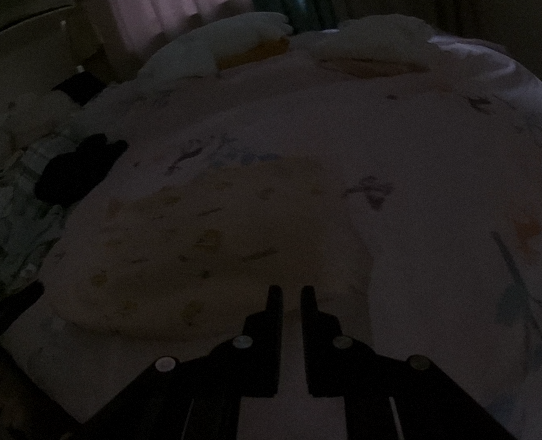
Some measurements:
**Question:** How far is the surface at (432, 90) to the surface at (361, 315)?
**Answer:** About 46 cm

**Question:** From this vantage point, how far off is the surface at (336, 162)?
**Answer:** About 30 cm

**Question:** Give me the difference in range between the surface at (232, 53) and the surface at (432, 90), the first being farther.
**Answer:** About 29 cm

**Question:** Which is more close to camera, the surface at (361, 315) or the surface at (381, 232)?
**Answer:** The surface at (361, 315)

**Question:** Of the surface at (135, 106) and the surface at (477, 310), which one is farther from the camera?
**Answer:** The surface at (135, 106)

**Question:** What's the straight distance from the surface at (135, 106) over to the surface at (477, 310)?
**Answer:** About 103 cm

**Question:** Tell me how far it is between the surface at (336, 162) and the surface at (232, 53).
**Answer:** About 62 cm

